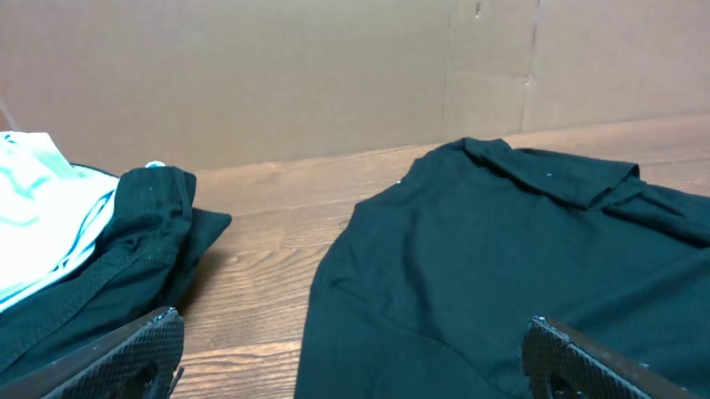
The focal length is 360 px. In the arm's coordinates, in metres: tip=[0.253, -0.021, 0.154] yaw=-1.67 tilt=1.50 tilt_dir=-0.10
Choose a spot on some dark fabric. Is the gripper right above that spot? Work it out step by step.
Dark fabric: at (514, 234)
Going straight down, the gripper lands: below the picture
Error right in the picture ≈ 0.156 m
Error up in the picture ≈ 0.241 m
Picture right, in the arm's axes = (cos(yaw), sin(yaw)) = (cos(-1.67), sin(-1.67)) = (-0.099, -0.995)
Picture up, in the arm's axes = (-sin(yaw), cos(yaw)) = (0.995, -0.099)
Move = error right × picture right + error up × picture up = 0.156 × (-0.099, -0.995) + 0.241 × (0.995, -0.099) = (0.224, -0.179) m
Target = tip + move = (0.253, -0.021) + (0.224, -0.179) = (0.477, -0.200) m
Length of the move = √(0.224² + (-0.179)²) = 0.287 m
Lined up (within 0.02 m)? 0.287 ≥ 0.02, so no
